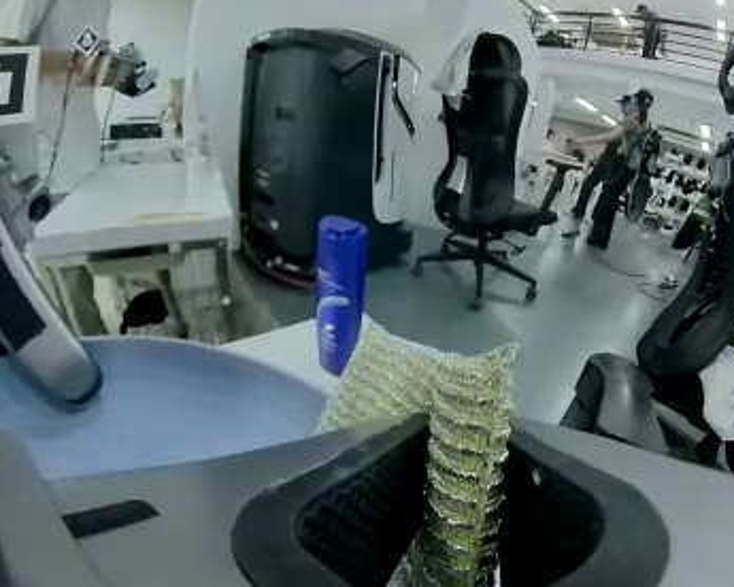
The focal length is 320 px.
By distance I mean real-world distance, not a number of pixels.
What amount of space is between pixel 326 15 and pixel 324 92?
79.4 centimetres

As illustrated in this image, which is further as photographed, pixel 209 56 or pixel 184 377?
pixel 209 56

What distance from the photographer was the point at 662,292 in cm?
166.8

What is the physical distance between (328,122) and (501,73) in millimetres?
675

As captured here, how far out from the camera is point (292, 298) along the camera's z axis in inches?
53.22

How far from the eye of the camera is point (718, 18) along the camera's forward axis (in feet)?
5.889

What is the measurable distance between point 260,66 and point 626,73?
544.0cm

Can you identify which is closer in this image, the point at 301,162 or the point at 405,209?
the point at 301,162

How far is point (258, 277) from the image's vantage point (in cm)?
146.6

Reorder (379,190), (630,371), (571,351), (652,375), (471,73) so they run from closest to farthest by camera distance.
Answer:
(630,371) → (652,375) → (471,73) → (571,351) → (379,190)

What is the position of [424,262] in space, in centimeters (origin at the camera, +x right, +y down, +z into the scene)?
(31.2, -16.9, 174.9)

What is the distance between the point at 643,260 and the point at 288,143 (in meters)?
2.997

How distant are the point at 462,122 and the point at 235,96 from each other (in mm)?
1038

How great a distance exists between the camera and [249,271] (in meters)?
1.505

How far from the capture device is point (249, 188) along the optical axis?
4.873ft

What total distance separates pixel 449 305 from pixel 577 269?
1.196 m

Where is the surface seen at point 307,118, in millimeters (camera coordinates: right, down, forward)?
(-249, -645, 1130)

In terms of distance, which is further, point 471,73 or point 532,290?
point 532,290

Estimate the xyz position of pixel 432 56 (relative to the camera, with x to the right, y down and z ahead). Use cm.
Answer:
(34.7, -152.5, 172.3)

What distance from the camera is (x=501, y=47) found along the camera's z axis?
3.019 ft

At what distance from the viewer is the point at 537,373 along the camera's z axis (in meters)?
1.064

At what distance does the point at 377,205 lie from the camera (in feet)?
4.765

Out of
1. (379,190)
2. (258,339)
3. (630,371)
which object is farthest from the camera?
(379,190)
